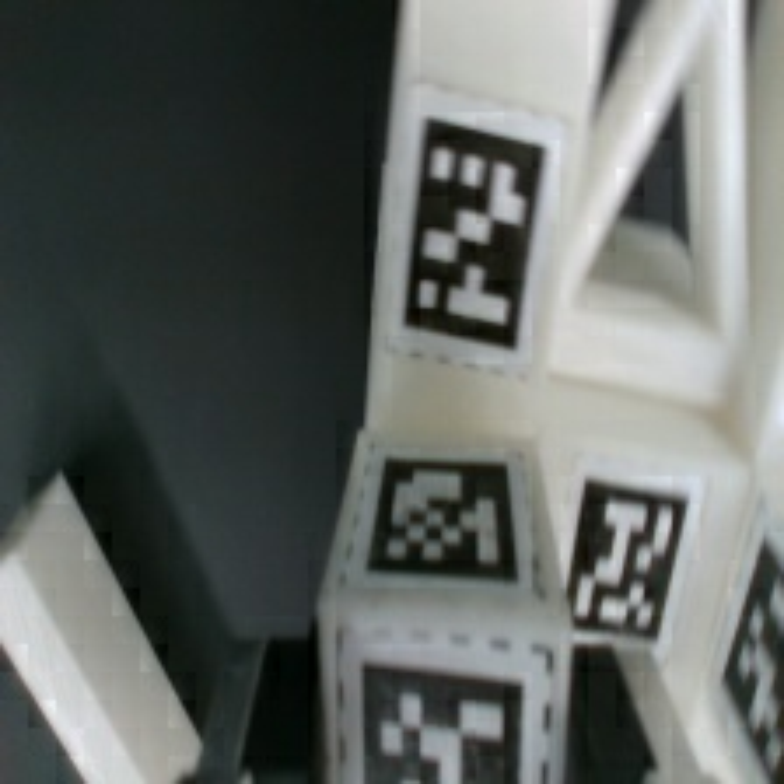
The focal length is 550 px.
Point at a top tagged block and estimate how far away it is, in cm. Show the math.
Position in the image: (470, 222)
Opposite edges: (386, 216), (548, 242)
Size in the image = √((548 − 386)² + (242 − 216)²) = 164 px
True size ≈ 3.6 cm
Depth = focal length × true size ÷ size in the image = 550 × 3.6 ÷ 164 = 12.1 cm
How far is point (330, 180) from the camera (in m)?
0.19
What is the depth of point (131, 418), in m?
0.21
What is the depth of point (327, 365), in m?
0.20
